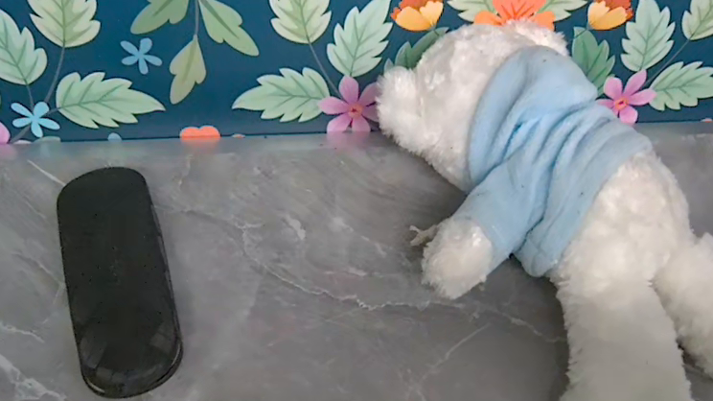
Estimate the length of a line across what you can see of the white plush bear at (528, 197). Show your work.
Real size ≈ 25.9 cm
Edge pixels: (416, 64), (689, 387)
Apparent size = sqrt((689 - 416)^2 + (387 - 64)^2) = 423 px
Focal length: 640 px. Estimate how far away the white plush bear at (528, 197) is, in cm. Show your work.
Distance = focal length * real size / apparent size = 640 * 25.9 / 423 = 39.2 cm
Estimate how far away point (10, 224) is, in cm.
45.2
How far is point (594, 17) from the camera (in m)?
0.507
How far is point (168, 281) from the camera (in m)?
0.403
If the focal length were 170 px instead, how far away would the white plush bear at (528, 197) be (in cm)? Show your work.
Distance = focal length * real size / apparent size = 170 * 25.9 / 423 = 10.4 cm
